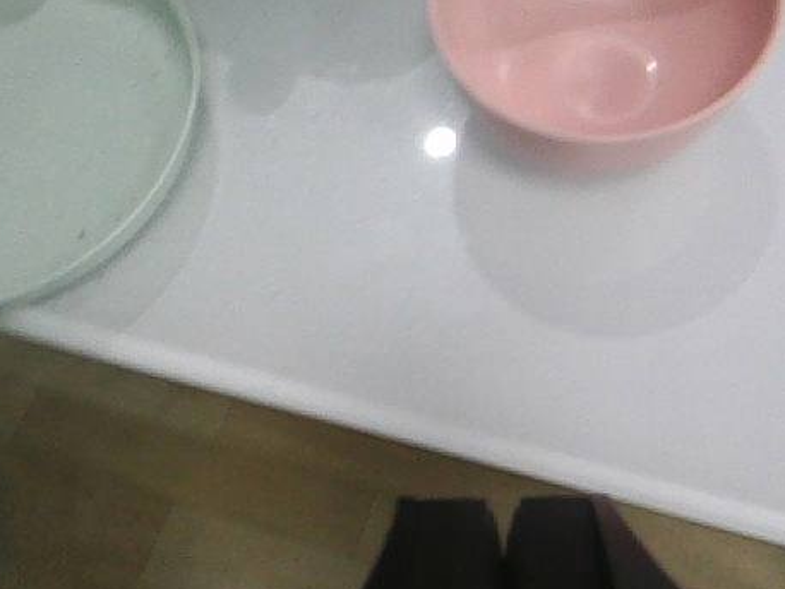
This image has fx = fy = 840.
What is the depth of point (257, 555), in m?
1.10
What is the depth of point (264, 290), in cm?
34.8
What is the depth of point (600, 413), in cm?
32.6
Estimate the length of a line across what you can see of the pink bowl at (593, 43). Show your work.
Physical size ≈ 13.0 cm
Edge pixels: (437, 43), (768, 43)
Apparent size = 768 − 437 = 331 px
